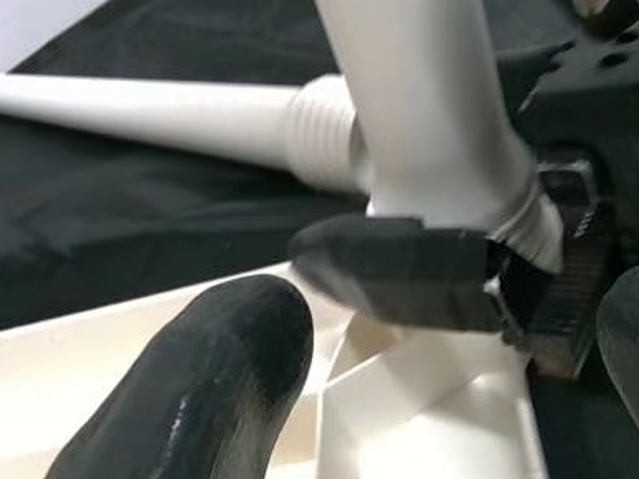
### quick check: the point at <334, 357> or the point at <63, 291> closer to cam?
point at <334, 357>

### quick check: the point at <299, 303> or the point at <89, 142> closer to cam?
point at <299, 303>

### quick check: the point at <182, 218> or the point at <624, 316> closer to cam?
point at <624, 316>

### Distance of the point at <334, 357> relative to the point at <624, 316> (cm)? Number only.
8.6

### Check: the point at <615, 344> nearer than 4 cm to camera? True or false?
false

